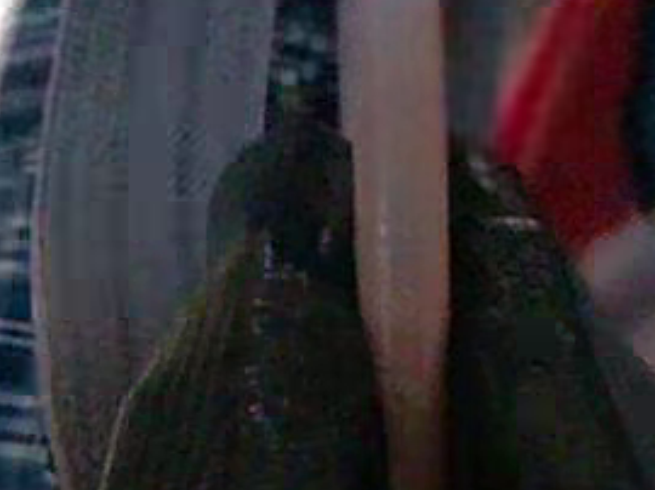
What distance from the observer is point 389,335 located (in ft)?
0.22

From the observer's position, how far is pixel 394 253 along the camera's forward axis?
0.228ft

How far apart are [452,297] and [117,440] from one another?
24mm

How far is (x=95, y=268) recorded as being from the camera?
115 mm

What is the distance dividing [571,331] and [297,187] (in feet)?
0.07

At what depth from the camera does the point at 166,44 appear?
12.3 cm

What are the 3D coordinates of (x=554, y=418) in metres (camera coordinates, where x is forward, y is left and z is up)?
(0.061, -0.013, -0.010)

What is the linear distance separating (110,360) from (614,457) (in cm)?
6.6

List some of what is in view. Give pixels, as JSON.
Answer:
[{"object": "pale plastic hanger", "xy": [386, 3]}]

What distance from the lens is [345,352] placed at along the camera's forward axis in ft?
0.21

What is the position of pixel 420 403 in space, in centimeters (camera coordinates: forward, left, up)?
(6.8, -0.6, -1.0)

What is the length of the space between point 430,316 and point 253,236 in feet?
0.04

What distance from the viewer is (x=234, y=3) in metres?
0.12

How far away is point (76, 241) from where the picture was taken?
116 mm

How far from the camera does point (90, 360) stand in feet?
0.37
